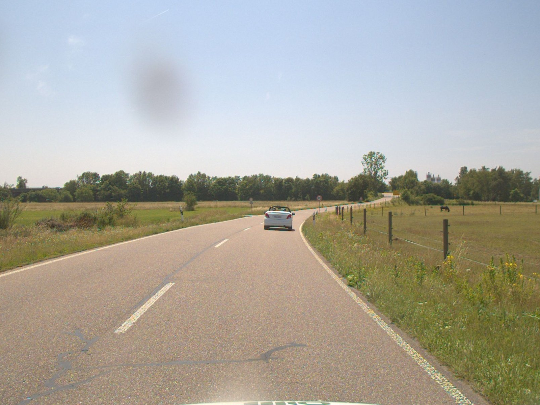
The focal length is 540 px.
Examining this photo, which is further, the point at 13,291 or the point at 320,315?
the point at 13,291

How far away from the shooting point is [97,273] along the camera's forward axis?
35.9 feet

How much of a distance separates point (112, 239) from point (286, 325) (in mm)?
13048

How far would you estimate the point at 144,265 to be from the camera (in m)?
12.8

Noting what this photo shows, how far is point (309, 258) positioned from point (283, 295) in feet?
20.6

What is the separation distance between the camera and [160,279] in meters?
10.5

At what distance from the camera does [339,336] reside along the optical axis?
633 centimetres

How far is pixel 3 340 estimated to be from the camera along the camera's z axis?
5.81 m

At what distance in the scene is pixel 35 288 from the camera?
9052 millimetres

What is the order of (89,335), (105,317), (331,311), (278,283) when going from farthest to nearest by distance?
(278,283), (331,311), (105,317), (89,335)

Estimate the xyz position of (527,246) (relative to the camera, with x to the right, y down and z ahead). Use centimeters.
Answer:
(1226, 201, 2630)

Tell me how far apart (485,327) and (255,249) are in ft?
38.3

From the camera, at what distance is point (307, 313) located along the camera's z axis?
750 cm

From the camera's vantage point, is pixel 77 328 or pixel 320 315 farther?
pixel 320 315

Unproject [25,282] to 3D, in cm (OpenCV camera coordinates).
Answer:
(-438, 136, 965)

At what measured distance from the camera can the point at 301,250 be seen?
17.6 metres

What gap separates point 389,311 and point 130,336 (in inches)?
139

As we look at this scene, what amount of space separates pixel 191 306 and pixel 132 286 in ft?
7.18

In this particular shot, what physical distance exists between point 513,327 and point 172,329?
3946 millimetres

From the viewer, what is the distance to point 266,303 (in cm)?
827

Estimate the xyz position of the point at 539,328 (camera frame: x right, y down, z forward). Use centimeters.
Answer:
(323, 144, 662)

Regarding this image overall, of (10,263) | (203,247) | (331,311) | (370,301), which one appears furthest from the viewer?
(203,247)

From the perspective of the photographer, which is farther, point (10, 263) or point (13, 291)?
point (10, 263)
